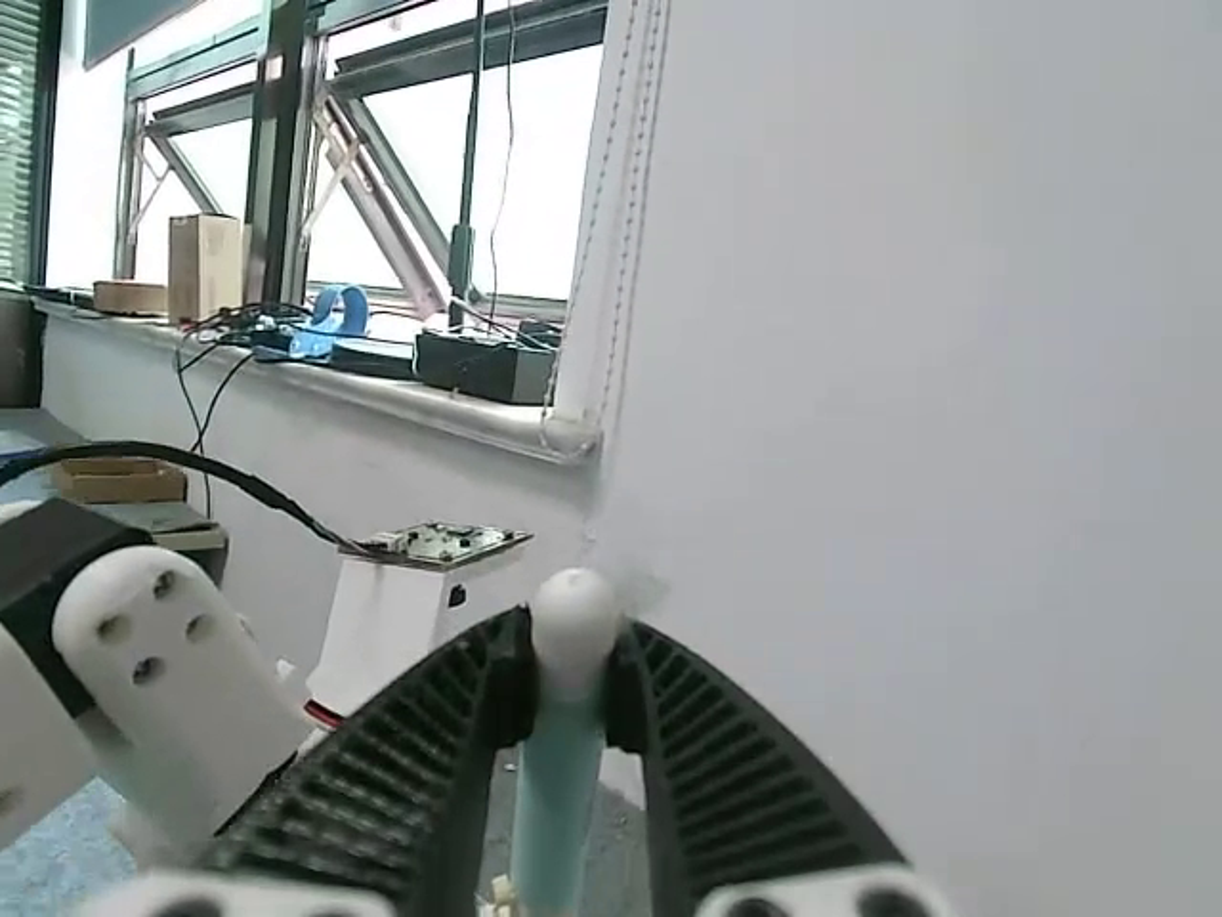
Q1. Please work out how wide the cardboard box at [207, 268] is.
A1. 4.0 in

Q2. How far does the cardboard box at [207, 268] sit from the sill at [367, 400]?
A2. 20.2 in

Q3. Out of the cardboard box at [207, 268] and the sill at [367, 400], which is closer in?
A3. the sill

